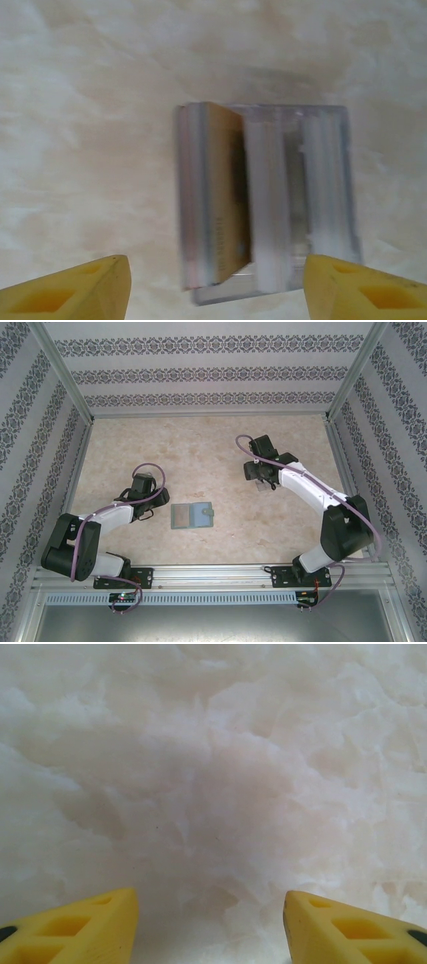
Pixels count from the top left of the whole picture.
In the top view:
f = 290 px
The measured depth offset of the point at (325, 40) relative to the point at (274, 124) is 0.072 m.
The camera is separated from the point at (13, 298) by 0.065 m.
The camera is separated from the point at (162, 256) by 0.204 m.
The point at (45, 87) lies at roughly 0.209 m from the camera.
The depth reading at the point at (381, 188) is 0.220 m.
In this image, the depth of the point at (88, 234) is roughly 0.202 m.
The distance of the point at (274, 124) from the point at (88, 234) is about 0.146 m.
